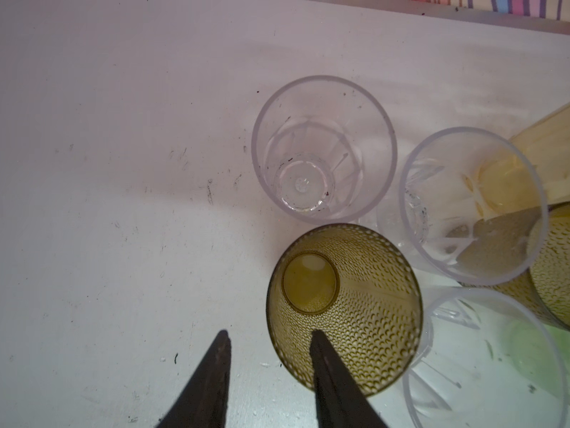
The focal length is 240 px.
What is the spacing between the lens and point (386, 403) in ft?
0.683

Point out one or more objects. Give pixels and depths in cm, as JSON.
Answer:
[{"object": "brown-amber tumbler", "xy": [363, 325], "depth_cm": 15.5}]

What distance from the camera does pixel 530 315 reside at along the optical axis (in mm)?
136

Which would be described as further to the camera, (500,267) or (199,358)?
(199,358)

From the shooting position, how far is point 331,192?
0.229 meters

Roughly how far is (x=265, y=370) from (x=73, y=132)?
27.1 cm

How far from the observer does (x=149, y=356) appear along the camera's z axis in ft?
0.646

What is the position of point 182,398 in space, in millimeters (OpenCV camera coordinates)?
(-28, 46, 63)

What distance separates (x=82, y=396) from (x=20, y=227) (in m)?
0.148

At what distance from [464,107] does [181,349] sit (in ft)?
1.128

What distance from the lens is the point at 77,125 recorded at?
218mm

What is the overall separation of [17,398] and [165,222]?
17.5 centimetres

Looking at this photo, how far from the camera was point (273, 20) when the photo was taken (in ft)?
0.821

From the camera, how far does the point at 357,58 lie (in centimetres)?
25.1

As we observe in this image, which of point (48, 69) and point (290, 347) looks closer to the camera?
point (290, 347)

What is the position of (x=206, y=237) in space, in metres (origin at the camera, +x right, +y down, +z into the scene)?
(-0.071, 0.020, 0.214)

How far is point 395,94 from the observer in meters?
0.248

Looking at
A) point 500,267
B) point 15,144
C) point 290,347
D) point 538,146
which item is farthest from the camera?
point 15,144
